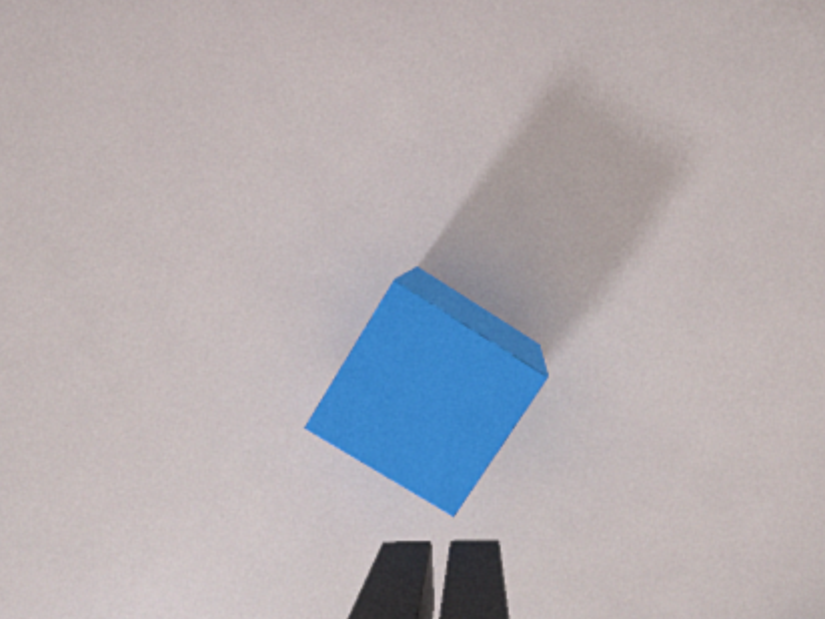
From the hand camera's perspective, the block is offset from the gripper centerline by 0.6 in up.
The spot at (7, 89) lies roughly 6.8 in from the fingertips.
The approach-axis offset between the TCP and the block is 2.0 in.
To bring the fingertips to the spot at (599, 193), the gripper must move 1.4 in right, 2.3 in up and 3.6 in forward.
